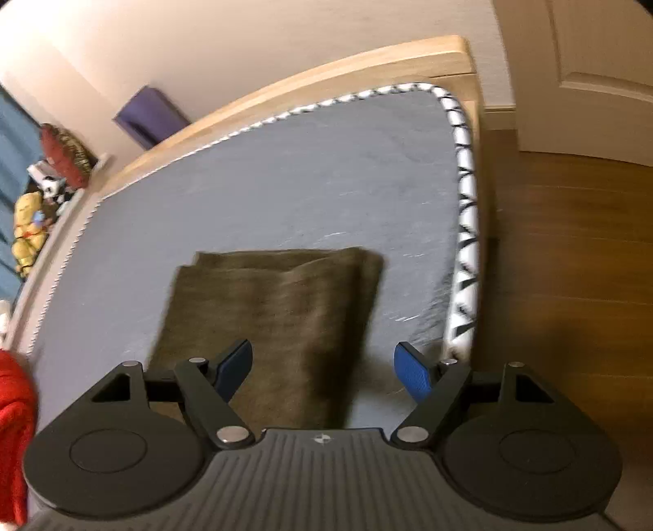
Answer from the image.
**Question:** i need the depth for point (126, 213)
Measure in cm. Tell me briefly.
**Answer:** Estimated at 74.3 cm.

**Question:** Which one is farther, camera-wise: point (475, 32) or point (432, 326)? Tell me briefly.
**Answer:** The more distant is point (475, 32).

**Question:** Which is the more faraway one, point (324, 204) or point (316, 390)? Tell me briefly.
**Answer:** Point (324, 204), I'd say.

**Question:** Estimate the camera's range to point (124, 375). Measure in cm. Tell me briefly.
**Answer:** It's 7.3 cm away.

